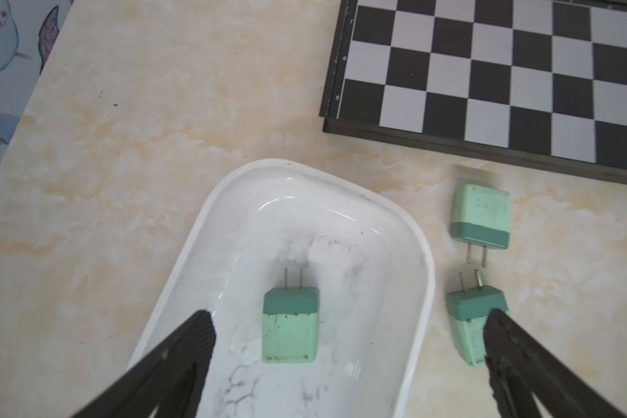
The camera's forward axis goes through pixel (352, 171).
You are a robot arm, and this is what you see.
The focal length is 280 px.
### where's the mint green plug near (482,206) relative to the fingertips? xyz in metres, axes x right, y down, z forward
(0.107, -0.022, 0.132)

